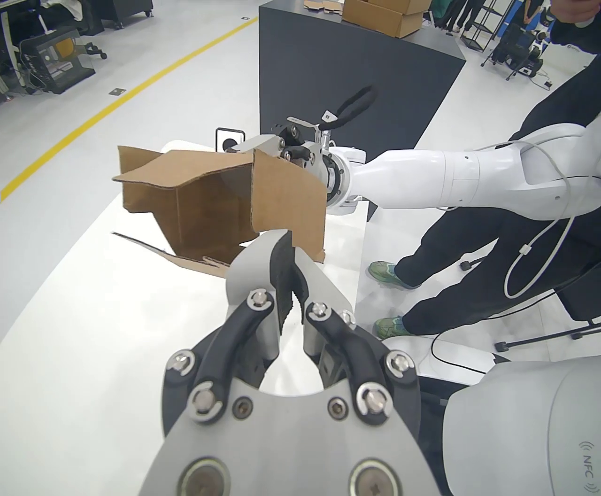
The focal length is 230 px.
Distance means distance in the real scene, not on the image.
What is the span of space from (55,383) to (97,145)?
6.177 feet

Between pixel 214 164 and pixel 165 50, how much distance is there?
364.4 cm

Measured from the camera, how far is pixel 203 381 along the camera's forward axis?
62 mm

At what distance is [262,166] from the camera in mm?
119

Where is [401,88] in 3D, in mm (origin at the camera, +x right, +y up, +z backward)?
(407, 612, -813)

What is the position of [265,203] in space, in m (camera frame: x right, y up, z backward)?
(-0.015, 0.026, -0.125)

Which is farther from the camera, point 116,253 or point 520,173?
point 116,253

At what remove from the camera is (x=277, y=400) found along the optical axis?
0.06 meters

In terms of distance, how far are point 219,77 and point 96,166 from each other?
5.091ft

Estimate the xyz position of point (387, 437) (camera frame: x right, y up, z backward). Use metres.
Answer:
(0.023, -0.045, -0.051)

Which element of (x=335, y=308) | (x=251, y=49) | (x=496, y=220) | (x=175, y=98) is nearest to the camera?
(x=335, y=308)

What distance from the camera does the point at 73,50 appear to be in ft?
6.28

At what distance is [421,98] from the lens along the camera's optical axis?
32.17 inches

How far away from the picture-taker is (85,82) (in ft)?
6.58

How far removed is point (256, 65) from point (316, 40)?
2.21 metres

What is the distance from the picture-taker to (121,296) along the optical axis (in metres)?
0.41

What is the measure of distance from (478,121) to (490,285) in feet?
9.56

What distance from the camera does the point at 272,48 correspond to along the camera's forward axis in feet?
2.73

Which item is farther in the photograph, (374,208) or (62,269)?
(374,208)

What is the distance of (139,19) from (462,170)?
5.19 meters

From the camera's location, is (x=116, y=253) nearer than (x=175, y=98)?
Yes

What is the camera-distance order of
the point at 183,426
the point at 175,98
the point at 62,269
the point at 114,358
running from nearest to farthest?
the point at 183,426 → the point at 114,358 → the point at 62,269 → the point at 175,98

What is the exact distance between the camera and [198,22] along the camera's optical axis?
10.210 feet
